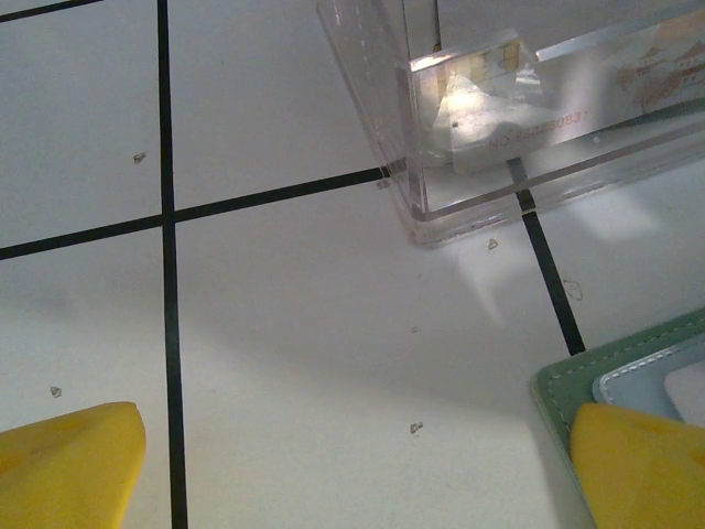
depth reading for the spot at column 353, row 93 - 134 millimeters.
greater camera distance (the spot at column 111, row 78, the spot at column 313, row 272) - The spot at column 111, row 78.
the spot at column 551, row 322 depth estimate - 106 millimeters.
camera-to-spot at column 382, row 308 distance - 112 millimeters.
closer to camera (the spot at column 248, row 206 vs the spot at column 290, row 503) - The spot at column 290, row 503.
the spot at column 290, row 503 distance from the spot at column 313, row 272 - 56 millimeters.
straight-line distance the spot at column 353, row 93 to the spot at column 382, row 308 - 68 millimeters.
